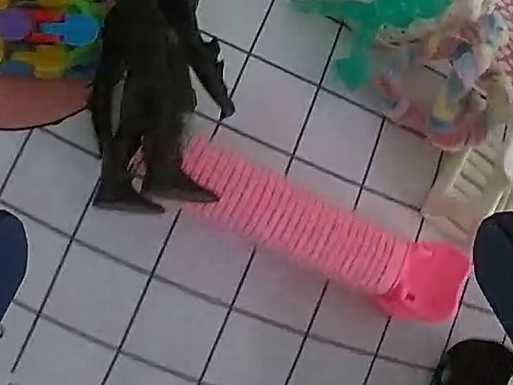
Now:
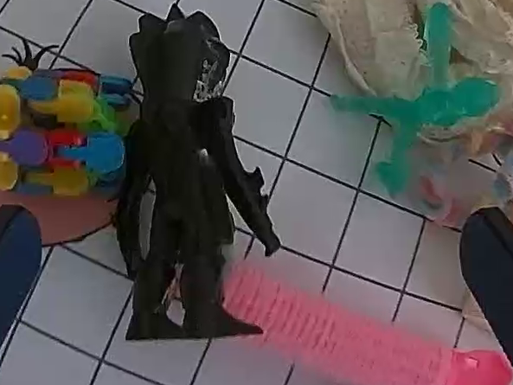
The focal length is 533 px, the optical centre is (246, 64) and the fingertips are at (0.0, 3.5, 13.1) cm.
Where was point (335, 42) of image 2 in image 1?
out of view
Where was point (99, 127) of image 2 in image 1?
[77, 10]
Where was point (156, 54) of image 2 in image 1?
out of view
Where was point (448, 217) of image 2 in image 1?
[405, 116]
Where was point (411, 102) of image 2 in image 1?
[368, 4]
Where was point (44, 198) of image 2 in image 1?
[26, 80]
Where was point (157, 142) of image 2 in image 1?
[129, 26]
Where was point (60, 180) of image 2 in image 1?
[41, 58]
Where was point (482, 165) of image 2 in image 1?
[438, 72]
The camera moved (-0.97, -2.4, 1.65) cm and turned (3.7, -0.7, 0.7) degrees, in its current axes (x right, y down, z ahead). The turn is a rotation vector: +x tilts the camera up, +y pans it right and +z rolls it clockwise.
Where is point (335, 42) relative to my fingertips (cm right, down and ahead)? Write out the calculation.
In image 1: out of view, so can't triangulate
Estimated depth ~ 19.4 cm
Right of the camera = (x - centre x) * depth / focal length = (335 - 246) * 19.4 / 533 = 3.2 cm
Down from the camera = (y - centre y) * depth / focal length = (42 - 64) * 19.4 / 533 = -0.8 cm
Offset = (right, down, depth) - fingertips = (3.2, -0.8, 19.4) - (0.0, 3.5, 13.1) = (3.2, -4.3, 6.3) cm
Between the fingers? no
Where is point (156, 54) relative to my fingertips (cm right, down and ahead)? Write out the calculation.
In image 1: out of view, so can't triangulate
Estimated depth ~ 15.7 cm
Right of the camera = (x - centre x) * depth / focal length = (156 - 246) * 15.7 / 533 = -2.7 cm
Down from the camera = (y - centre y) * depth / focal length = (54 - 64) * 15.7 / 533 = -0.3 cm
Offset = (right, down, depth) - fingertips = (-2.7, -0.3, 15.7) - (0.0, 3.5, 13.1) = (-2.7, -3.8, 2.6) cm
Between the fingers? no
